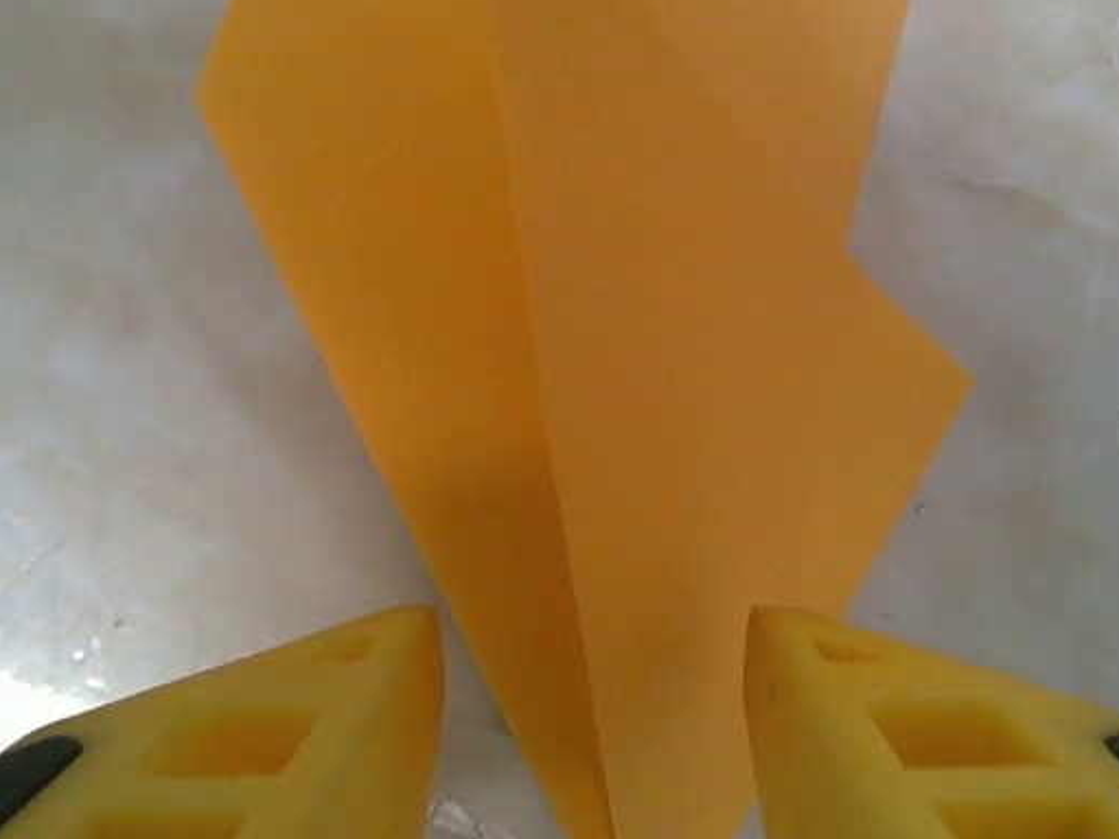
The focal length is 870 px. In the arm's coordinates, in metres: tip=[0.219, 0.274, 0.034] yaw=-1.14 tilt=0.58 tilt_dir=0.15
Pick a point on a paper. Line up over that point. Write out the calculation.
Paper: pixel (544, 84)
Spot straight below the gripper: (560, 599)
Offset right in the image ≈ -0.002 m
Offset up in the image ≈ 0.074 m
Image right, in the arm's axes = (cos(yaw), sin(yaw)) = (cos(-1.14), sin(-1.14)) = (0.418, -0.909)
Image up, in the arm's axes = (-sin(yaw), cos(yaw)) = (0.909, 0.418)
Move = offset right * image right + offset up * image up = -0.002 * (0.418, -0.909) + 0.074 * (0.909, 0.418) = (0.066, 0.033) m
Target = tip + move = (0.219, 0.274) + (0.066, 0.033) = (0.285, 0.307) m
Distance to move = sqrt(0.066^2 + 0.033^2) = 0.074 m
Lined up to begin with (within 0.02 m)? 0.074 >= 0.02, so no
